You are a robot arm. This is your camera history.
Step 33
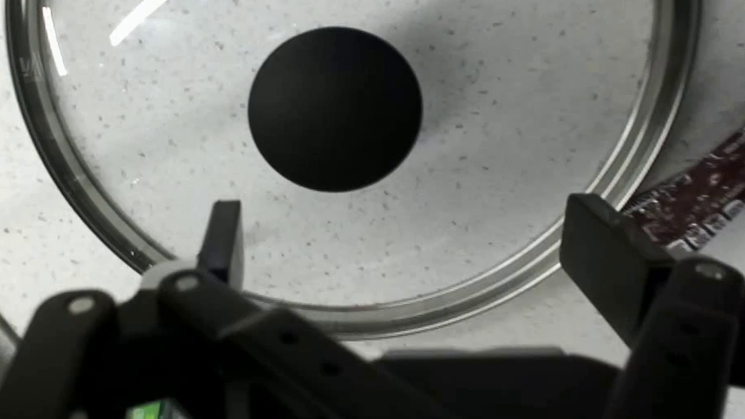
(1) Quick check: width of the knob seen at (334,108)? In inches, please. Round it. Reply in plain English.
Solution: The physical width of the knob seen at (334,108) comes out to 2 inches.
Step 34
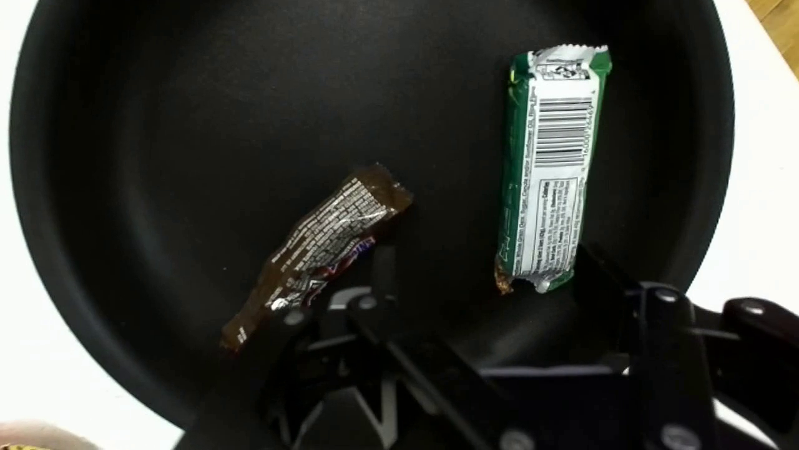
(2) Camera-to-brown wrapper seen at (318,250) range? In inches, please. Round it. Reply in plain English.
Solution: The distance from the camera to the brown wrapper seen at (318,250) comes out to 8 inches.
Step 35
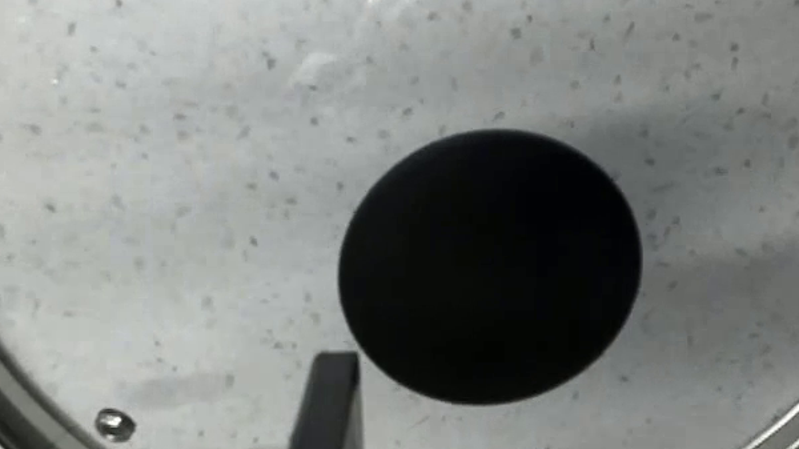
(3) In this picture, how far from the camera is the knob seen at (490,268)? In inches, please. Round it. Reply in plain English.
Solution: By my estimate, the knob seen at (490,268) is 7 inches from the camera.
